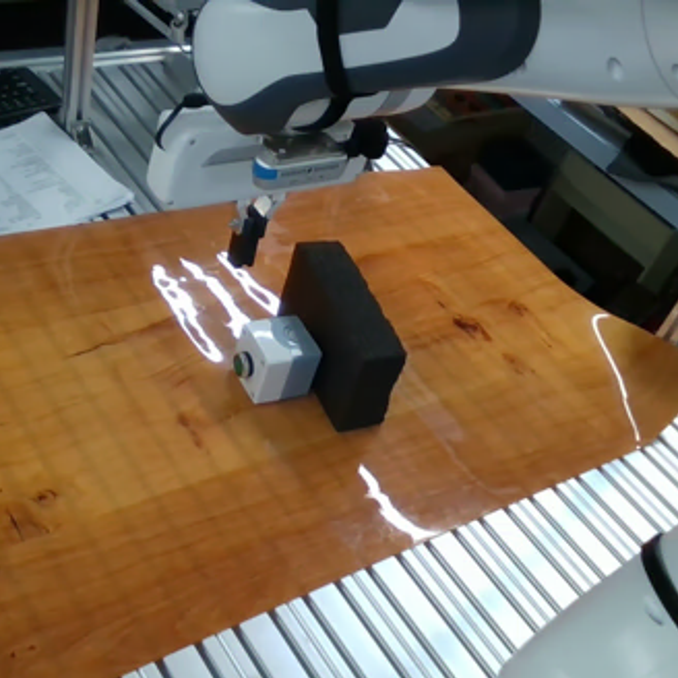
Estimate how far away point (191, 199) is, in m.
0.764
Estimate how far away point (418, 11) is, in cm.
47.4
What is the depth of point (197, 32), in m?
0.592
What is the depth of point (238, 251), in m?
0.856
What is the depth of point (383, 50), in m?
0.496
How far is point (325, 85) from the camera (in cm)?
53.5
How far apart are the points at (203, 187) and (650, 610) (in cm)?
47.0
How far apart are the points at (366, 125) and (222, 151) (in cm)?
13.5
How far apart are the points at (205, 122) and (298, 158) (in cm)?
9.8
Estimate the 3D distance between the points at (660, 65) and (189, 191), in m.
0.419
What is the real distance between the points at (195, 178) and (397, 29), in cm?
30.1
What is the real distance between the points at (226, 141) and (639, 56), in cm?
38.1
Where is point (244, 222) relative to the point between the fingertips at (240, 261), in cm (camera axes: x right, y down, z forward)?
0.7, -2.9, -4.7
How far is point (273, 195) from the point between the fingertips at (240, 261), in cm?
8.2
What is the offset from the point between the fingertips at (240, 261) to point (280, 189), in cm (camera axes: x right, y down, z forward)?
3.9, -5.5, -6.7
